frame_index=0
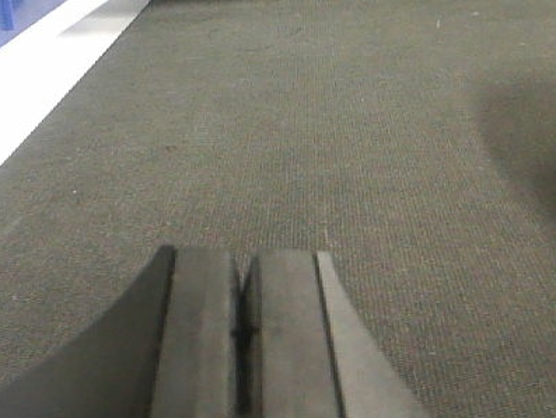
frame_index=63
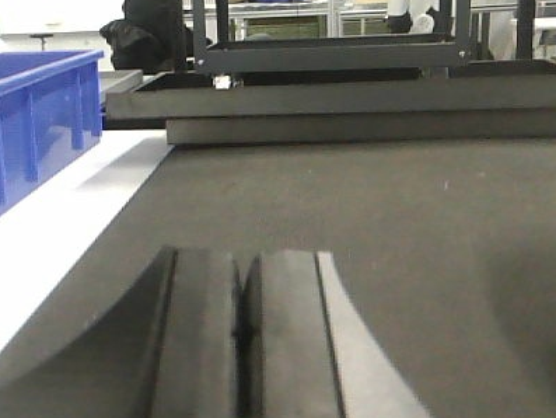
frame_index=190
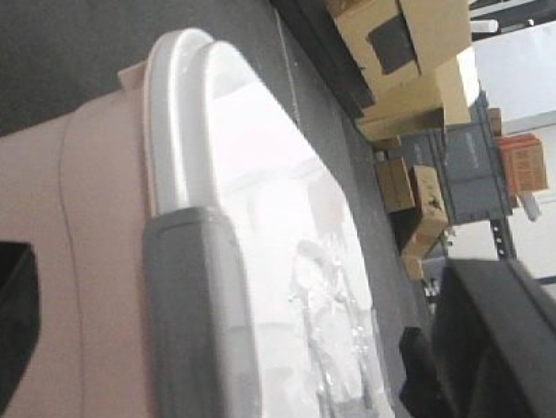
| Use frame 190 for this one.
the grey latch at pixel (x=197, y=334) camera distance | 20.8 cm |
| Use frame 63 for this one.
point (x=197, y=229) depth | 70.5 cm |
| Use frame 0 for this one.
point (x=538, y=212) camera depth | 40.6 cm |
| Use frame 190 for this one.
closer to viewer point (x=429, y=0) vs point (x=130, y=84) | point (x=130, y=84) |
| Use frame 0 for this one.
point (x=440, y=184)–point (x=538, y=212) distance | 6.0 cm |
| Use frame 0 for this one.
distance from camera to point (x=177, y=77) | 66.0 cm |
